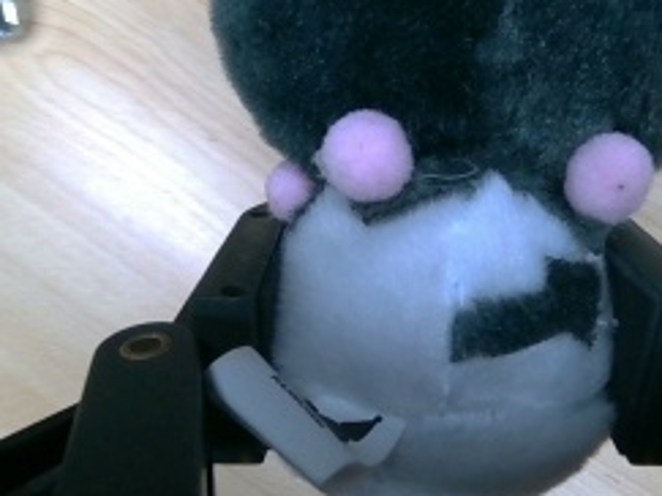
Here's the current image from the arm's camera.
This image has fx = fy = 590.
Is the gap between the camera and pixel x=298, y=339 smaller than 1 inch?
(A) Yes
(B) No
(B) No
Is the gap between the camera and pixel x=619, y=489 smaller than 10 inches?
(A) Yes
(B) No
(A) Yes
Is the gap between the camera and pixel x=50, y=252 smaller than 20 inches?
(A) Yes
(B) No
(A) Yes
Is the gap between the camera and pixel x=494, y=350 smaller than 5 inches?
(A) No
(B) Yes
(B) Yes
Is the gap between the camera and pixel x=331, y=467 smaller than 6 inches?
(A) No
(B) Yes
(B) Yes
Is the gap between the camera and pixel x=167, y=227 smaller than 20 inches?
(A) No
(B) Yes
(B) Yes
